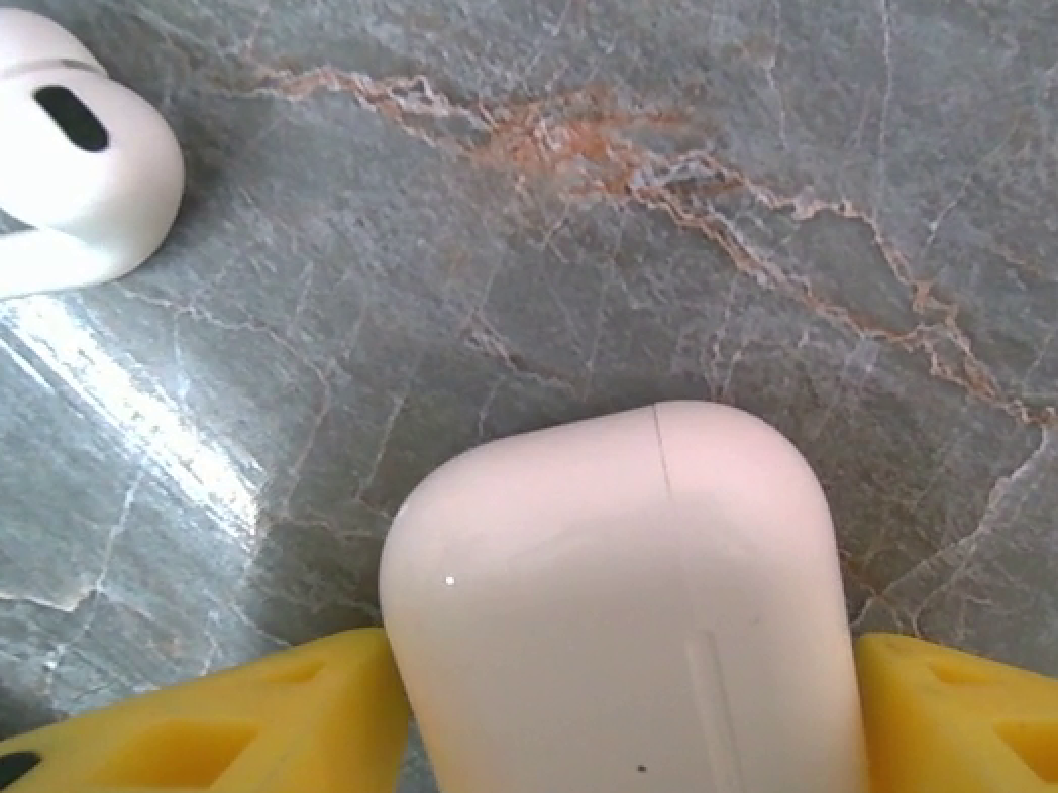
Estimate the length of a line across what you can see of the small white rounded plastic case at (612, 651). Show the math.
Real span ~ 4.3 cm
Edges: (404, 679), (844, 621)
Span in the image = sqrt((844 - 404)**2 + (679 - 621)**2) = 444 px
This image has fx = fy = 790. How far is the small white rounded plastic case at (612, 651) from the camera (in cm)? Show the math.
Depth = focal length * real span / span in the image = 790 * 4.3 / 444 = 7.7 cm
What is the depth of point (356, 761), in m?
0.080
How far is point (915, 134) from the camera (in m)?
0.080
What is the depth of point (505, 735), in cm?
7.4
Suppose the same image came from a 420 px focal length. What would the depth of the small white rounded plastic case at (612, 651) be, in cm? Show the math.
Depth = focal length * real span / span in the image = 420 * 4.3 / 444 = 4.1 cm
